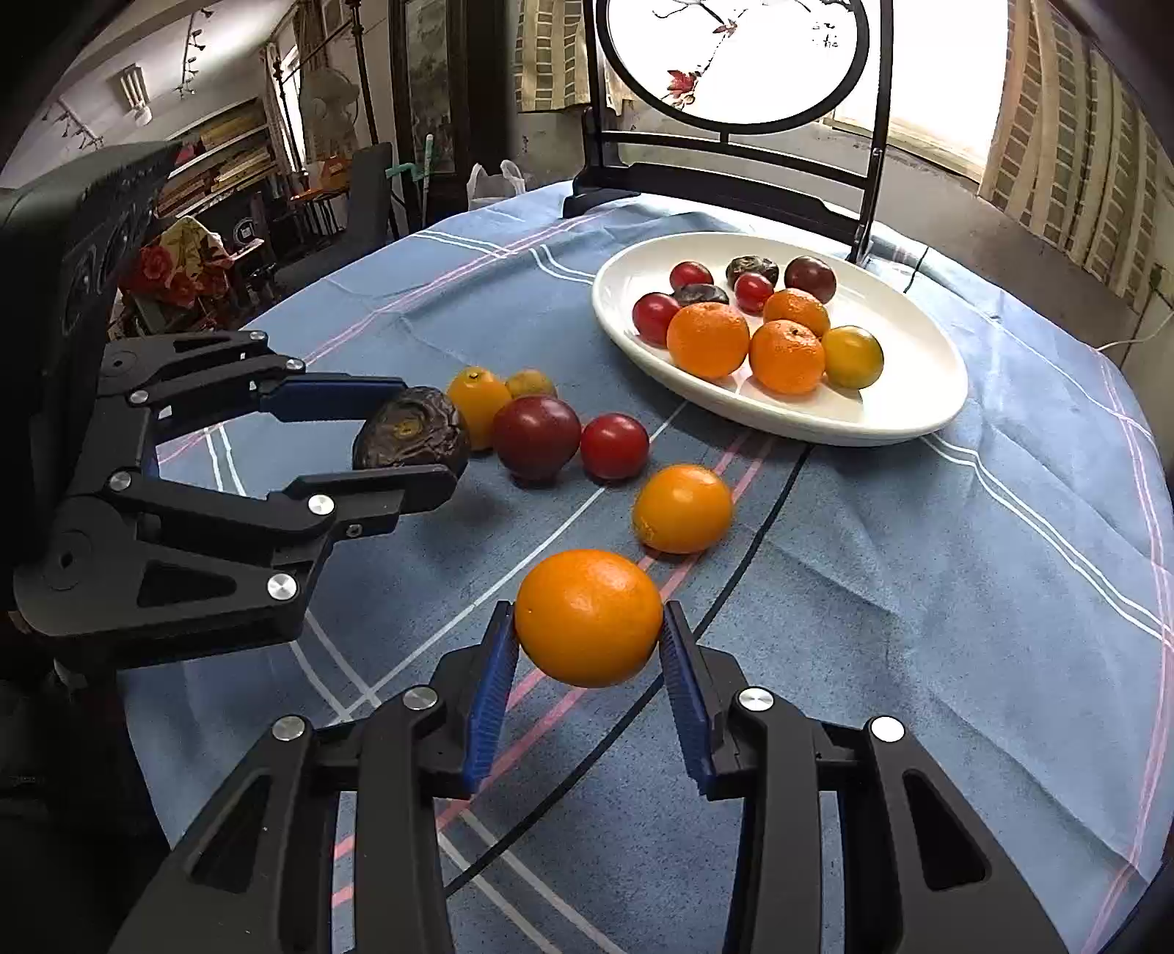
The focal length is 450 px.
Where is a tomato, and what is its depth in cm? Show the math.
Location: (613, 445)
Opposite edges: (580, 446), (649, 446)
Span in pixels = 649 - 580 = 69 px
True span: about 3.0 cm
Distance = focal length * true span / span in pixels = 450 * 3.0 / 69 = 19.6 cm
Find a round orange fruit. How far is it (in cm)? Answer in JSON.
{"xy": [706, 343], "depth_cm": 21.7}
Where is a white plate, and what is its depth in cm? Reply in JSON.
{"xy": [919, 392], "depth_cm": 22.3}
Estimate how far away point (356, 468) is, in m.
0.144
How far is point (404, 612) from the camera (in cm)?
16.7
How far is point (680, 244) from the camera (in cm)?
32.1
